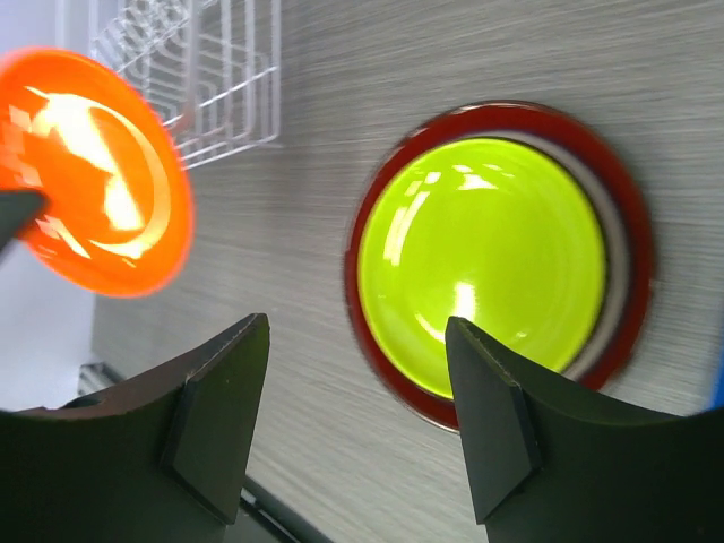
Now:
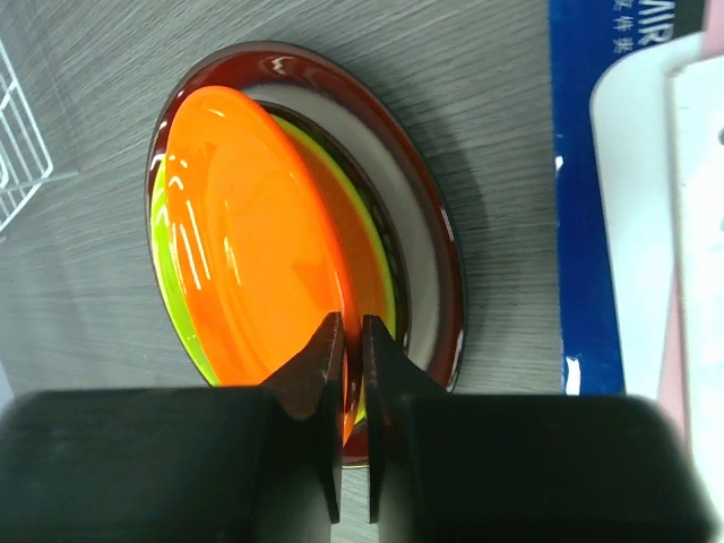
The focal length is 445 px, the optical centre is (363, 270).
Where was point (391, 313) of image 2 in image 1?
[592, 316]
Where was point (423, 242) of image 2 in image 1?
[627, 275]
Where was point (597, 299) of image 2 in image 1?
out of view
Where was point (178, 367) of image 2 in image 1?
[308, 326]
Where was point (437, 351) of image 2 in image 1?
[609, 356]
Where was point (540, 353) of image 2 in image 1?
[683, 386]
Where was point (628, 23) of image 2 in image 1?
out of view
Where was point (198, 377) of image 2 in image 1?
[327, 339]
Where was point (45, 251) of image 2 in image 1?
[208, 199]
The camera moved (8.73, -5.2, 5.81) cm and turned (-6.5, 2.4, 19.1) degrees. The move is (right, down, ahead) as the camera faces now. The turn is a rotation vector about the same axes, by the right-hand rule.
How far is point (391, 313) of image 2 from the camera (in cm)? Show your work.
Same point in image 1: (592, 316)
Lens distortion: small
With the camera's turn undone = (592, 316) rotated by (6.5, -2.4, -19.1) degrees = (564, 193)
Disparity in x = 564 - 391 = 173 px
Pixels from centre = 564 - 363 = 201 px
Depth = (focal length * move right - pixels from centre * move ahead) / disparity = (445 * 8.73 - 201 * 5.81) / 173 = (3884.85 - 1167.81) / 173 = 2717.04 / 173 = 15.7 cm
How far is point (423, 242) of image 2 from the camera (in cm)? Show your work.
Same point in image 1: (627, 275)
Lens distortion: small
With the camera's turn undone = (627, 275) rotated by (6.5, -2.4, -19.1) degrees = (586, 142)
Disparity in x = 586 - 423 = 163 px
Pixels from centre = 586 - 363 = 223 px
Depth = (focal length * move right - pixels from centre * move ahead) / disparity = (445 * 8.73 - 223 * 5.81) / 163 = (3884.85 - 1295.63) / 163 = 2589.22 / 163 = 15.9 cm
